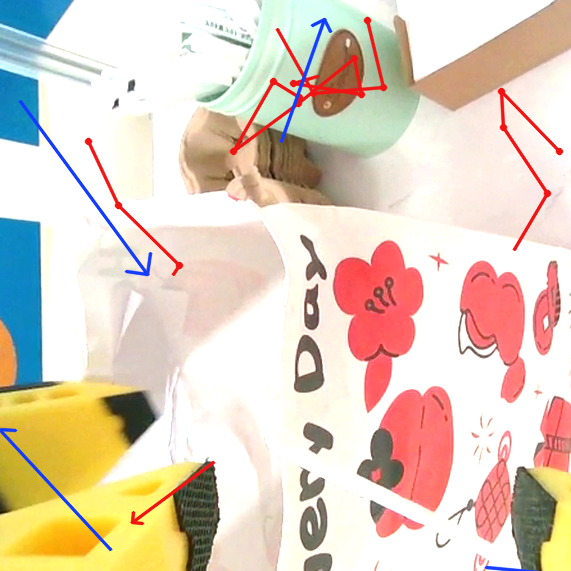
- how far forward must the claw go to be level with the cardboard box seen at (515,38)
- 28 cm ahead.
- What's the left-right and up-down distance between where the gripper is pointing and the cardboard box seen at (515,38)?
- Translate 9 cm right and 8 cm up.
